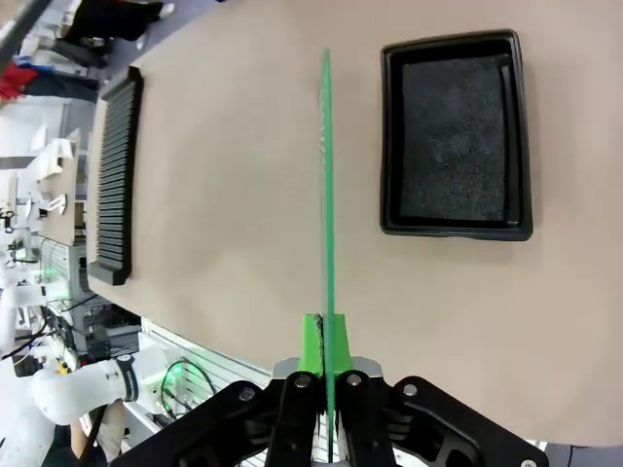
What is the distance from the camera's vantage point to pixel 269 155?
0.442 meters

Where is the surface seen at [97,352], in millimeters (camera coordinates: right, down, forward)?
(-1237, 646, 1672)

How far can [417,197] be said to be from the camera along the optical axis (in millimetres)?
318

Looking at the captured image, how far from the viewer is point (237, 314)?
0.485 metres

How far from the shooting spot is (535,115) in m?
0.256

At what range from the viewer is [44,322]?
1868 mm

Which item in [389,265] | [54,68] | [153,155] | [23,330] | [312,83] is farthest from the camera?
[54,68]

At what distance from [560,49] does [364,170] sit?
243 mm

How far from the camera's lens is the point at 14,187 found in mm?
2642

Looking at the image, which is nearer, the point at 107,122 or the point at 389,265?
the point at 389,265

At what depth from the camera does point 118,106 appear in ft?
2.269

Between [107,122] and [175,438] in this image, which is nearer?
[175,438]

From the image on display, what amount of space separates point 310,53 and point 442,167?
9.05 inches

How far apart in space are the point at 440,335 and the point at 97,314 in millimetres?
2193

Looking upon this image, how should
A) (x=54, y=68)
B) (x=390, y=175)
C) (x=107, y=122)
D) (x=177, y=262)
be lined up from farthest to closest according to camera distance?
(x=54, y=68) > (x=107, y=122) > (x=177, y=262) > (x=390, y=175)

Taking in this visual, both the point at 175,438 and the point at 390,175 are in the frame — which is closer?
the point at 175,438

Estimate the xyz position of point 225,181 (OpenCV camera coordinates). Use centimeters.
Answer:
(-12.8, -8.5, 49.2)

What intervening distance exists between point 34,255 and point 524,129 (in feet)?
12.561

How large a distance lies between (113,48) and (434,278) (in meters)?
3.964

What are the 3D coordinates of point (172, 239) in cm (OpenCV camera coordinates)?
(-24.6, -0.1, 58.0)

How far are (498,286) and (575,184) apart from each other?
116 millimetres

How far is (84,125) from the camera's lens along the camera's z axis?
333.5 cm

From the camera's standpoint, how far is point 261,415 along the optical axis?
0.313 ft
